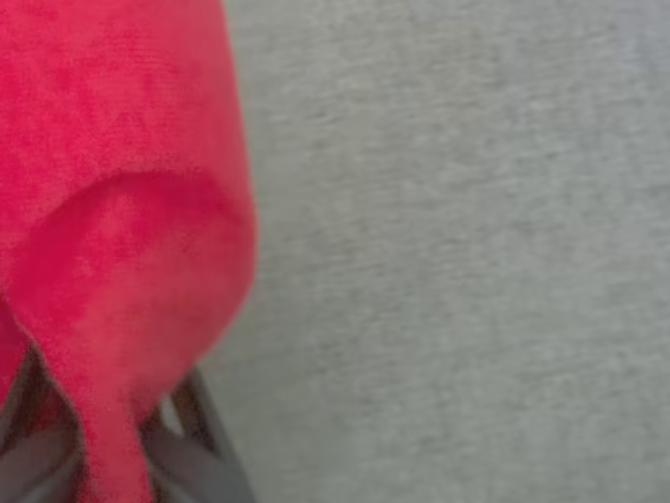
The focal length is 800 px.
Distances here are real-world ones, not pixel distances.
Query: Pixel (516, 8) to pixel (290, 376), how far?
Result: Around 94 millimeters.
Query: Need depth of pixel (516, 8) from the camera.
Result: Around 189 millimeters.
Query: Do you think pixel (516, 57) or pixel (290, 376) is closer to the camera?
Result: Pixel (290, 376).
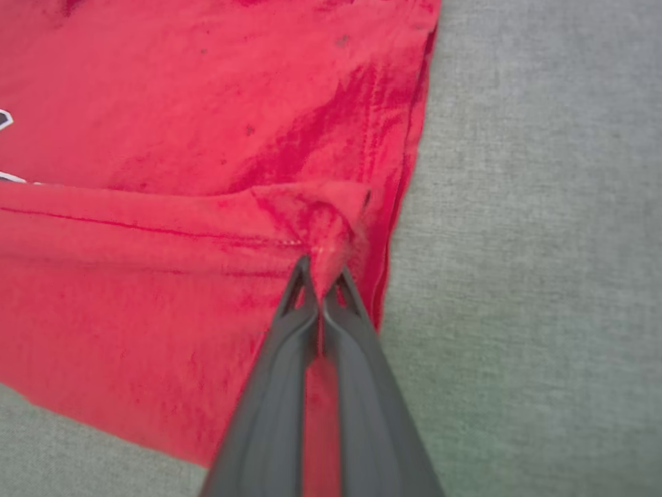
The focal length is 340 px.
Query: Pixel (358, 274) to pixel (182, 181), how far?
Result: Around 88 millimeters.
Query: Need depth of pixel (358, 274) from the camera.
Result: Around 118 millimeters.
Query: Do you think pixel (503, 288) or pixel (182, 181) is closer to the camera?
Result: Pixel (503, 288).
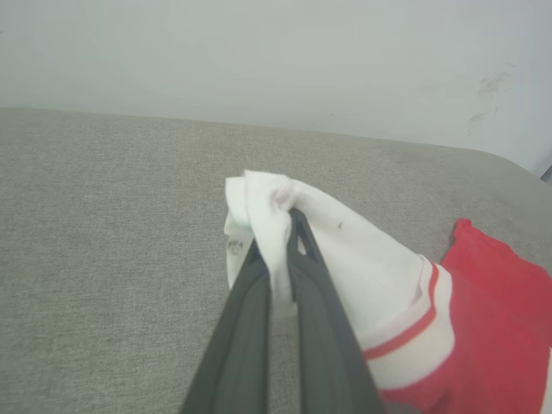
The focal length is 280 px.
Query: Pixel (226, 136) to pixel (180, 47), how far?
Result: Around 250 millimeters.
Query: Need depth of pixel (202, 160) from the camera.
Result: Around 333 millimeters.
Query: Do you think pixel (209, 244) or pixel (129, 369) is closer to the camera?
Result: Pixel (129, 369).
